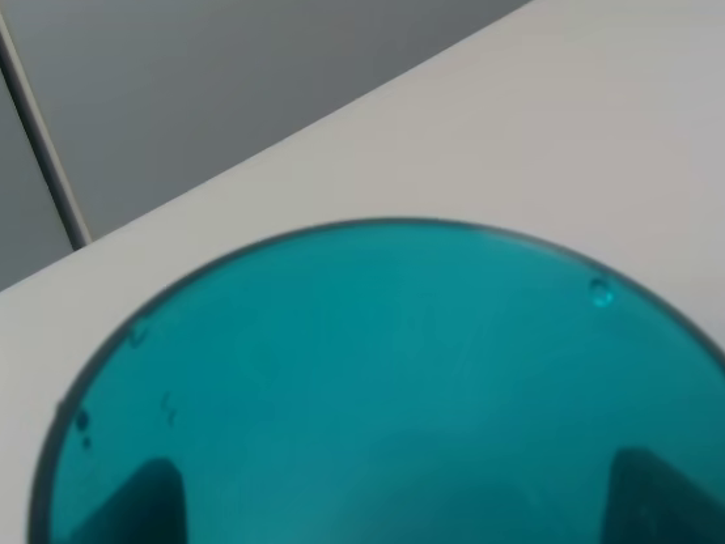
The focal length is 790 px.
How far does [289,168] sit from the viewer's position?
10.73 inches

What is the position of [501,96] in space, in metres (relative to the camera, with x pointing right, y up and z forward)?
(0.052, 0.066, 0.301)

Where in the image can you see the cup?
(394, 390)

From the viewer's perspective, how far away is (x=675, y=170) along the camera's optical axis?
25.5 centimetres

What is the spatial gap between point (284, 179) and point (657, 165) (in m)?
0.121

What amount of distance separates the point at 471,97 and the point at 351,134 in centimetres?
5.0

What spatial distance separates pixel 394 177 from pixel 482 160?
30 mm

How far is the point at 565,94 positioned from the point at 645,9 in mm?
87

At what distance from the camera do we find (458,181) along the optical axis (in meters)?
0.259

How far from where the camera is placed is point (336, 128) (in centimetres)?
29.2

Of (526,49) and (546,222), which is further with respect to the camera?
(526,49)

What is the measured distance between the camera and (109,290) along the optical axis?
228mm

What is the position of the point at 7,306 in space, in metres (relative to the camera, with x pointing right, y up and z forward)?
(-0.100, -0.010, 0.226)

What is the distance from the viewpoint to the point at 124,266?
0.236m

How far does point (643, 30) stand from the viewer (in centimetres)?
33.6

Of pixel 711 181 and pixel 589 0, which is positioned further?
pixel 589 0

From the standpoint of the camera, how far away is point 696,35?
0.330 meters

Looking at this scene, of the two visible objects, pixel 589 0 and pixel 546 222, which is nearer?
pixel 546 222
